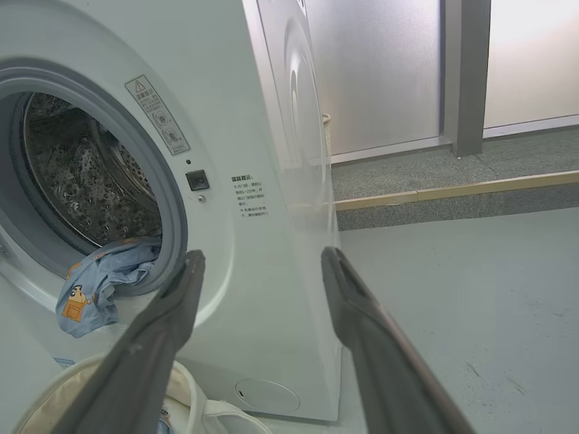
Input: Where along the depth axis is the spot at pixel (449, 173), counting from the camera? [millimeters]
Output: The camera is 1063 mm from the spot at pixel (449, 173).
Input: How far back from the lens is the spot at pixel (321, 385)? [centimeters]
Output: It's roughly 45.9 cm from the lens.
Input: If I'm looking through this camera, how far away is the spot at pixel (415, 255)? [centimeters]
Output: Estimated at 91.1 cm.
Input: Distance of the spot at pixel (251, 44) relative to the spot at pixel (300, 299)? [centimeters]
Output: They're about 28.1 cm apart.
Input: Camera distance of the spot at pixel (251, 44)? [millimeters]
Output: About 239 mm.
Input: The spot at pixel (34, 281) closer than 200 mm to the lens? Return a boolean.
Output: false
